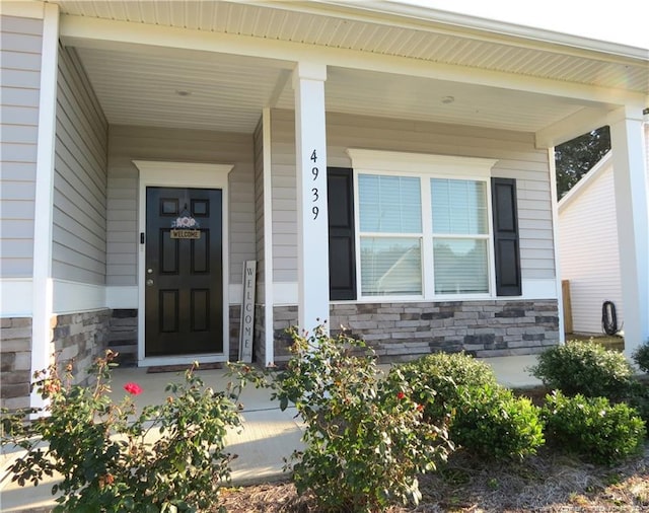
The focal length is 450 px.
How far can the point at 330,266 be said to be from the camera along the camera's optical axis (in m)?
4.81

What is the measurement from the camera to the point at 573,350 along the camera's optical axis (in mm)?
3311

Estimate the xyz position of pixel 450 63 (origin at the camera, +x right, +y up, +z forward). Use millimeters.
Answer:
(1068, 1635, 3801)

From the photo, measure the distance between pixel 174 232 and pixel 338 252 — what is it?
187 cm

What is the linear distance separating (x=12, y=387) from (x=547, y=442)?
326 centimetres

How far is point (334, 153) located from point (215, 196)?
1462 mm

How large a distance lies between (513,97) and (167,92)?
343 centimetres

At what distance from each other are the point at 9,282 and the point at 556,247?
570cm

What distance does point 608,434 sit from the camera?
250cm

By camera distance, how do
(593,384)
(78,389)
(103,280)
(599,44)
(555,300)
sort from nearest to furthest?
1. (78,389)
2. (593,384)
3. (599,44)
4. (103,280)
5. (555,300)

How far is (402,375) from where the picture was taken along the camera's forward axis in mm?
1982

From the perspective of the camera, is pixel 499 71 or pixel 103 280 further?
pixel 103 280

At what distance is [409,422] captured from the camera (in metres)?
1.87

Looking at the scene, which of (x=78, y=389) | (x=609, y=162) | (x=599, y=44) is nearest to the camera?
(x=78, y=389)

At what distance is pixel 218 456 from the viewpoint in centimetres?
170

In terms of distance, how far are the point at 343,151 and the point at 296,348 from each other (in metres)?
3.36

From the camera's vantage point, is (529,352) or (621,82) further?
(529,352)

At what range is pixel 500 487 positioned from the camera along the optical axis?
224 centimetres

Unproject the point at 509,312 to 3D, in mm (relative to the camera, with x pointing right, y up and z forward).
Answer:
(2234, -679, 5422)

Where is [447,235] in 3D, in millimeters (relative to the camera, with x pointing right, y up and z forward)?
(1456, 246, 5309)

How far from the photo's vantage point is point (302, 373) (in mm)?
1927

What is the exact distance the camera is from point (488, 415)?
7.93 feet

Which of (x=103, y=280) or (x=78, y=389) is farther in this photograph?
(x=103, y=280)
